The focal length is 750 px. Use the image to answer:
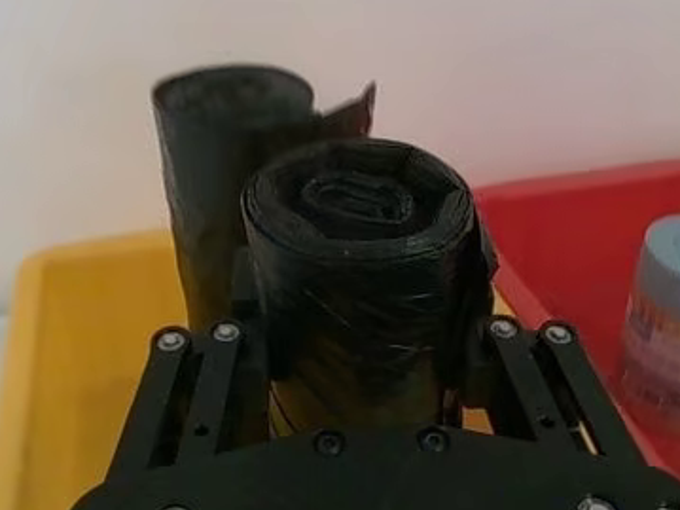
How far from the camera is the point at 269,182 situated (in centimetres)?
16.3

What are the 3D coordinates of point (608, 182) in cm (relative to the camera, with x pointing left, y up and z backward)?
(-14.9, 4.0, -40.9)

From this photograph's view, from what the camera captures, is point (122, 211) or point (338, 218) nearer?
point (338, 218)

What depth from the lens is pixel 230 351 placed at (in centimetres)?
16.0

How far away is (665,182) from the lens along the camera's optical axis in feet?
1.379

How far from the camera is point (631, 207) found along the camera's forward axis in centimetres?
42.2

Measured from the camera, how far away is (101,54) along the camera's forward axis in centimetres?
36.0

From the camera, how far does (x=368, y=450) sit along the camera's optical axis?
13.0 centimetres

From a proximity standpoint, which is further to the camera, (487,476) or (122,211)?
(122,211)

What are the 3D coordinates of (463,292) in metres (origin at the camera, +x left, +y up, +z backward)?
(-0.027, -0.008, -0.163)

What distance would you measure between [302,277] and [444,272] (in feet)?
0.097

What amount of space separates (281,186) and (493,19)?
0.894 ft

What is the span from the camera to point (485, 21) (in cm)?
39.3

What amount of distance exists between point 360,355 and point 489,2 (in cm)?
28.4

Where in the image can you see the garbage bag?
(357,236)

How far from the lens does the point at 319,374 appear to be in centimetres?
16.5

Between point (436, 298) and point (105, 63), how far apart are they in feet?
0.881
